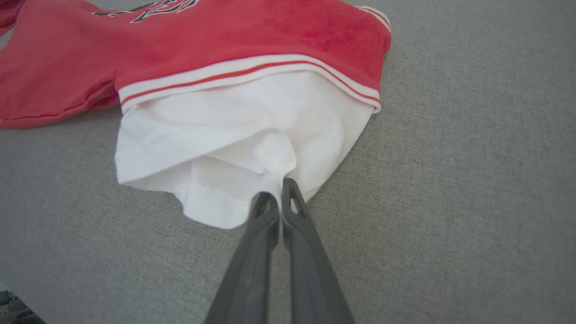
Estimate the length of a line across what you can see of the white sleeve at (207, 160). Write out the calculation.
True span ~ 13.8 cm
Endpoints: (118, 180), (365, 125)
Span in pixels = sqrt((365 - 118)**2 + (180 - 125)**2) = 253 px
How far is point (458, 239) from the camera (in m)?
0.111
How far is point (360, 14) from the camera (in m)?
0.150
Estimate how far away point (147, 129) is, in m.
0.109
